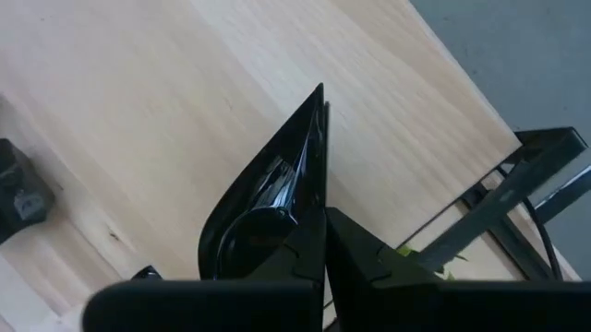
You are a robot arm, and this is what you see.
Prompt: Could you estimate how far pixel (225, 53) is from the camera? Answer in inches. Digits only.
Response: 6

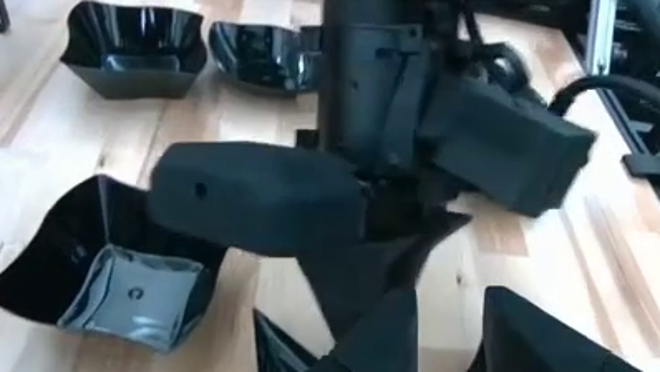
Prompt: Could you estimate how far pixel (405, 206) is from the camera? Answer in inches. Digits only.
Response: 8

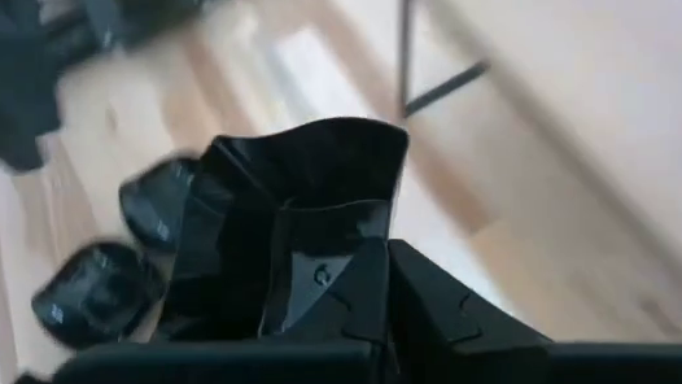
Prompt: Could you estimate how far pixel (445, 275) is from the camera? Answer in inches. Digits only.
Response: 3

